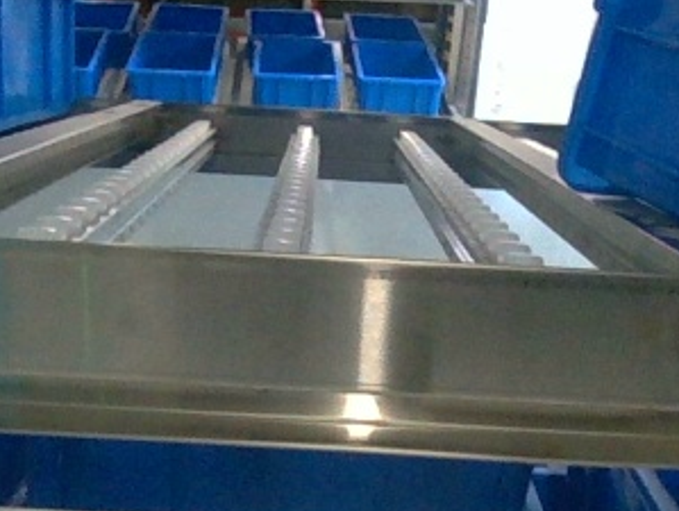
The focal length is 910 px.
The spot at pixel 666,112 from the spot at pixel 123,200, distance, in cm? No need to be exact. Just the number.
40
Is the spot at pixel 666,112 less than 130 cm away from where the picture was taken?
yes
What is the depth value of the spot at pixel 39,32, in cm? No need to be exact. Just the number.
111
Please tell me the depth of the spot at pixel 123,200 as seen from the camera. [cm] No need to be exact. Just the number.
72
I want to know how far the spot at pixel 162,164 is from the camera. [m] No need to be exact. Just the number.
0.88
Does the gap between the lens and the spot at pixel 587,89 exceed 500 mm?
yes
